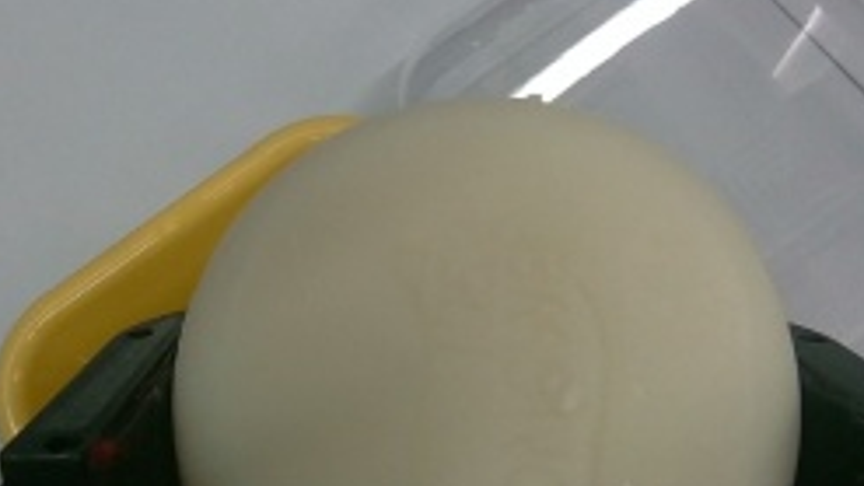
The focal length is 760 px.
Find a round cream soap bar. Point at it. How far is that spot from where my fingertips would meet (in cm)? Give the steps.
Where the fingertips would meet: pixel (460, 390), depth ≈ 11.4 cm
Round cream soap bar: pixel (484, 382), depth ≈ 6.9 cm
Forward = object depth - fingertip depth = 6.9 - 11.4 = -4.5 cm
Right of the fingertips ≈ -0.1 cm
Down from the fingertips ≈ -0.4 cm
Straight-line distance = sqrt(forward^2 + right^2 + down^2) = sqrt((-4.5)^2 + (-0.1)^2 + (-0.4)^2) = 4.5 cm
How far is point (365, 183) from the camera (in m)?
0.076
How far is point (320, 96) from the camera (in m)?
0.183
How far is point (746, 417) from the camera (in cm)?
7.1
